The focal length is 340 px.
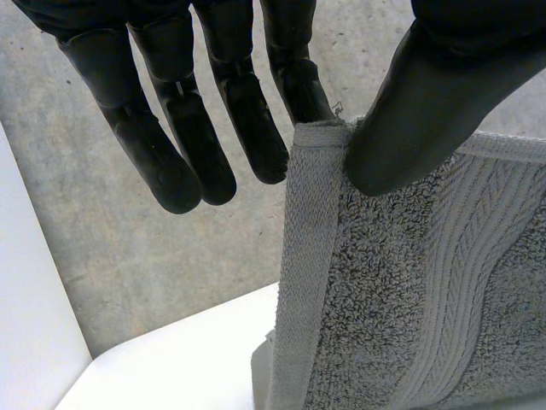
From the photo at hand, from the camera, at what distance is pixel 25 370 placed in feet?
1.37

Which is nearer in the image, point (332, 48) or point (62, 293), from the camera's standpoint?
point (62, 293)

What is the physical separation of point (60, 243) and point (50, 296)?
0.332 ft

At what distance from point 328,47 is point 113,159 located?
1.539 ft

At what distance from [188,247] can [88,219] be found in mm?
182

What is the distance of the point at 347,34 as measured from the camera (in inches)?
26.75

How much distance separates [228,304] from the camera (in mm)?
622

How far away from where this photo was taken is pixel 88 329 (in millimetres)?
596

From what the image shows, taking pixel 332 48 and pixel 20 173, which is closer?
pixel 20 173

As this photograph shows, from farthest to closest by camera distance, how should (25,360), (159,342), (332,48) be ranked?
(332,48) → (159,342) → (25,360)

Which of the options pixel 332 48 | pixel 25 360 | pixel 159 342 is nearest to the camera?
pixel 25 360

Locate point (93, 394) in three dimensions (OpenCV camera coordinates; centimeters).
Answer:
(-24.3, 25.1, 44.7)

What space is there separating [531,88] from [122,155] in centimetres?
89.8

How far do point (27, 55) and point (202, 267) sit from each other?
0.48m

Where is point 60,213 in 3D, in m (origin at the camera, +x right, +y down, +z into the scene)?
(-0.377, 0.011, 0.588)

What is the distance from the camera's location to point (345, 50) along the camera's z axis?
2.226ft

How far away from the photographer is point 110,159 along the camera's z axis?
0.60m

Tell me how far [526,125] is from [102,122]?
2.957 ft

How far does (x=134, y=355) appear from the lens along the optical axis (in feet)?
1.74

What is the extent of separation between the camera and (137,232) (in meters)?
0.61

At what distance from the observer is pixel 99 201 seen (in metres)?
0.60

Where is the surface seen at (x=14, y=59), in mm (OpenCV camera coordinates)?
(-447, -256, 572)
